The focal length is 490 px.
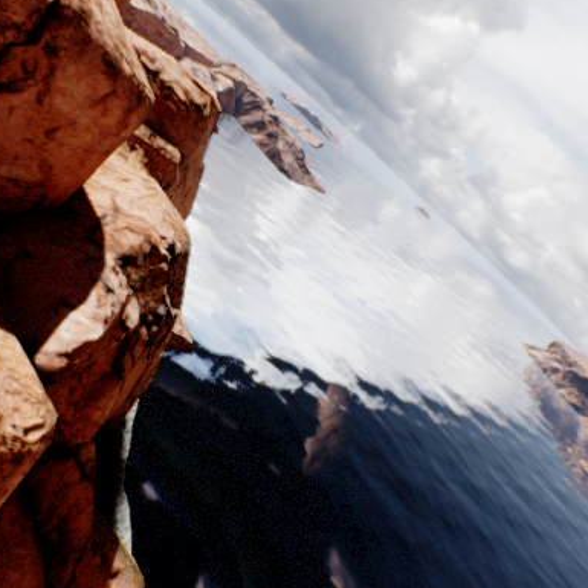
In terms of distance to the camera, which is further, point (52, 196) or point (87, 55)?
point (52, 196)

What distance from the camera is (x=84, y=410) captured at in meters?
22.1

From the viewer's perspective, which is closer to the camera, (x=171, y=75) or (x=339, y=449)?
(x=171, y=75)

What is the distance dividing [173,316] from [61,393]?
8.34 metres

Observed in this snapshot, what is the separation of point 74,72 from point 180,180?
27922mm

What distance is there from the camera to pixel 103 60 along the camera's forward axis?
61.1ft

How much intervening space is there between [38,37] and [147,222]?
37.8 ft

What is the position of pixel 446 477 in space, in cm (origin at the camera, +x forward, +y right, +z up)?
(7321, 2013, -2479)

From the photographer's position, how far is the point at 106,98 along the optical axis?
1996cm

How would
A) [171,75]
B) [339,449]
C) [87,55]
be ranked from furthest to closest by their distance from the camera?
1. [339,449]
2. [171,75]
3. [87,55]

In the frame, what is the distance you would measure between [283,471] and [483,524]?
37.4 meters

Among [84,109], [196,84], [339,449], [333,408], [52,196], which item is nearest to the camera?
[84,109]

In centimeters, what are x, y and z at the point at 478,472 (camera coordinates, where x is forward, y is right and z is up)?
(8323, 2762, -2721)

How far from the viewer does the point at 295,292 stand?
81.0 m

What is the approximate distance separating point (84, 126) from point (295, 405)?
4263 centimetres

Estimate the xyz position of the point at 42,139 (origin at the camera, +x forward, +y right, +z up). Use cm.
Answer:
(1886, -1066, 652)

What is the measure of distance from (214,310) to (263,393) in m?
11.4

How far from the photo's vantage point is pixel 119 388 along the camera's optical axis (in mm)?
24263

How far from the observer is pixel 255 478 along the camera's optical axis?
43551 mm

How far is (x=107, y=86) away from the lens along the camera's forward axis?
1960 centimetres

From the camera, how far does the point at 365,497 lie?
5447 centimetres

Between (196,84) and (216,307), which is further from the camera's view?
(216,307)

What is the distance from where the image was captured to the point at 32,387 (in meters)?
16.3
